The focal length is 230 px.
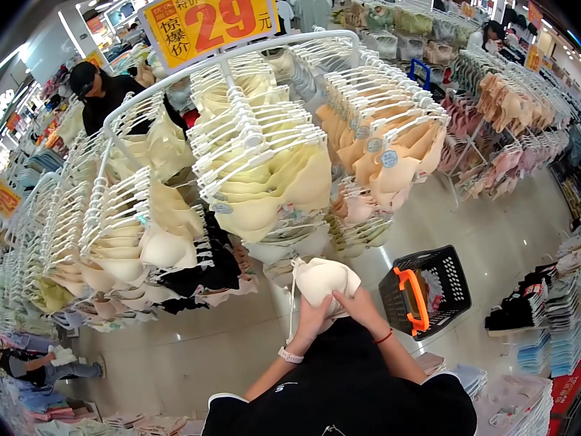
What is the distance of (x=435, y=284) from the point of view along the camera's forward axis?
3.803ft

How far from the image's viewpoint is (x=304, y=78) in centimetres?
73.8

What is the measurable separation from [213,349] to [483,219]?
268.4 cm

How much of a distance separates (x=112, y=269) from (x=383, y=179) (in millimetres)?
783

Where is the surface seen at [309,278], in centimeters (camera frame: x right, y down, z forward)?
(4.2, 13.2, 47.8)

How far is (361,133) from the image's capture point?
0.514 metres

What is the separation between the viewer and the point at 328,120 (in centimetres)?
64.9

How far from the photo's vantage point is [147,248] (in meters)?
0.468

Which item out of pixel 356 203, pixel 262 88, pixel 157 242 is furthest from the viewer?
pixel 356 203

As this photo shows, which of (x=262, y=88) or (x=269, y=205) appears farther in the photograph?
(x=262, y=88)

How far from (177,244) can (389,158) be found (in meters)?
0.536

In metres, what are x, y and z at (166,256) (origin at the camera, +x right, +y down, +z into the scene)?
(-0.324, 0.097, 0.516)

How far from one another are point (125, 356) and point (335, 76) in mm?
2239

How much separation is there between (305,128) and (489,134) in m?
1.628

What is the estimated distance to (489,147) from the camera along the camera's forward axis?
46.91 inches

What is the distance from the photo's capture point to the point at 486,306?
1.161 metres

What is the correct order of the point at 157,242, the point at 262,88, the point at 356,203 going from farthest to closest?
the point at 356,203 > the point at 262,88 > the point at 157,242

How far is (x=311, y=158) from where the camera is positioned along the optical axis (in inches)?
18.38

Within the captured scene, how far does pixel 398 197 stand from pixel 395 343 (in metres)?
0.592

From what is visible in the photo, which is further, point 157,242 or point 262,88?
point 262,88

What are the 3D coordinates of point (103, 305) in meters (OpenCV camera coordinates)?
(-0.925, 0.409, 0.754)

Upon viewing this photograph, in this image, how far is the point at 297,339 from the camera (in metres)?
0.430
